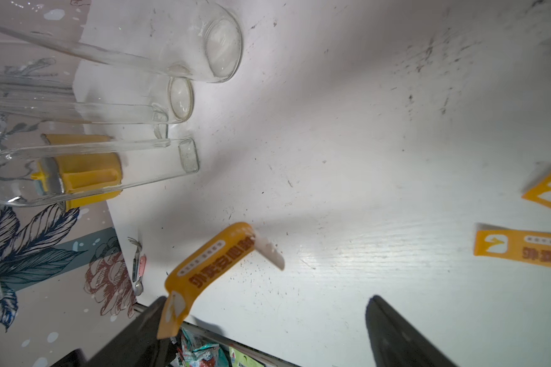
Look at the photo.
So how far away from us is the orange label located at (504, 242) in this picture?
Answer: 14.2 centimeters
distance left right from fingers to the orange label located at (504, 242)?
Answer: right 15.7 centimeters
